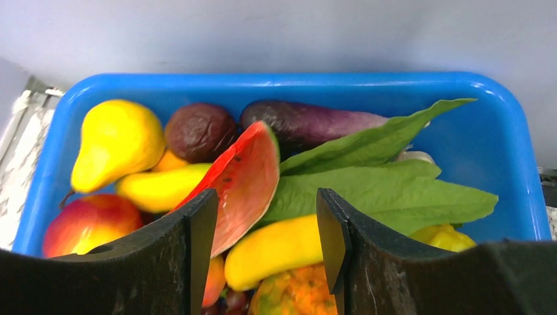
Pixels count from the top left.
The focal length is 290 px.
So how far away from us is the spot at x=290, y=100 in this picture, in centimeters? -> About 24.6cm
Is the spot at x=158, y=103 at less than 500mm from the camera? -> Yes
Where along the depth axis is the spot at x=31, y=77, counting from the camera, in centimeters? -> About 42.4cm
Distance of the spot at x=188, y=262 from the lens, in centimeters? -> About 9.9cm
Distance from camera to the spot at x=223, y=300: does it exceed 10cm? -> Yes
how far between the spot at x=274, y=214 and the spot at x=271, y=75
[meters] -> About 0.116m
